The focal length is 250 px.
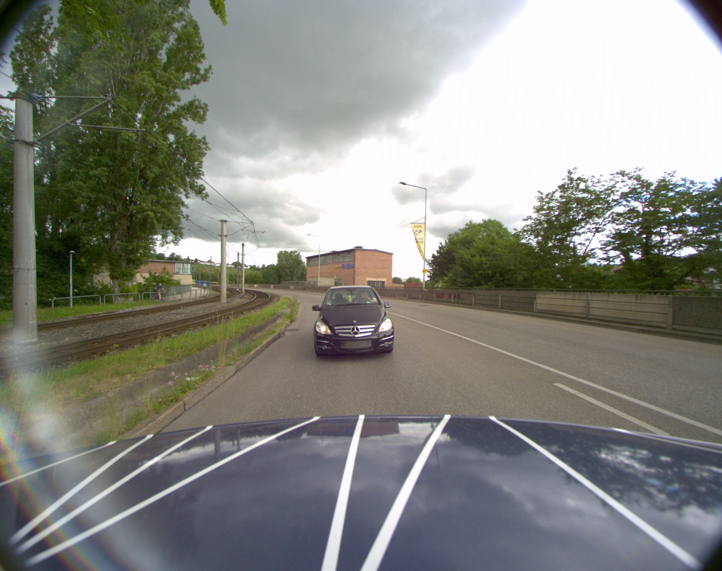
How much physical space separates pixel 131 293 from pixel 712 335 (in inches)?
1198

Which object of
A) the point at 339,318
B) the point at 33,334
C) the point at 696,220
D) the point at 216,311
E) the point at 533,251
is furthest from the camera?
the point at 533,251

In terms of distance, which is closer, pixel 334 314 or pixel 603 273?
pixel 334 314

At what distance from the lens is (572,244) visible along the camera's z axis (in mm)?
16245

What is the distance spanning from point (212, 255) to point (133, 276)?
6528 centimetres

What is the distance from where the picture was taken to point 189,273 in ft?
168

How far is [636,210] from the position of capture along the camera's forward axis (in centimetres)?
1369

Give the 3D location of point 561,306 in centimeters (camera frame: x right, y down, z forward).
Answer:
(774, 69, 984)

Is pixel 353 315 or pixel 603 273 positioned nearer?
pixel 353 315

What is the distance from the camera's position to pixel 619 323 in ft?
26.0

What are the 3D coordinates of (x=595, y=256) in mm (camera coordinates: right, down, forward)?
(15553, -2107, 16910)

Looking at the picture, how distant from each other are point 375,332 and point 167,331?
926 centimetres

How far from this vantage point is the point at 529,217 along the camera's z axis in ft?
54.5

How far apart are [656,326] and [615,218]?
11948 millimetres

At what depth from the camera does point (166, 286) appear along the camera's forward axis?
27605mm

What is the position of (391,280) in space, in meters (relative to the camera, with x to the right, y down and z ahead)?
(6.85, -1.84, 58.94)

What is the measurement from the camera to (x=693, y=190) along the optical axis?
483 inches

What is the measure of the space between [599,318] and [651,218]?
8772 millimetres

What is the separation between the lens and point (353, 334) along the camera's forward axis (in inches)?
201

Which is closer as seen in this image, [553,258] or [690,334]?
[690,334]

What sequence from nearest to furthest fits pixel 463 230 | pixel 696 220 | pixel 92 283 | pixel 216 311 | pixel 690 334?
pixel 690 334, pixel 696 220, pixel 216 311, pixel 92 283, pixel 463 230

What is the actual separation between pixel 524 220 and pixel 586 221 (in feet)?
10.6

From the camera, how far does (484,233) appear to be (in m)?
36.0
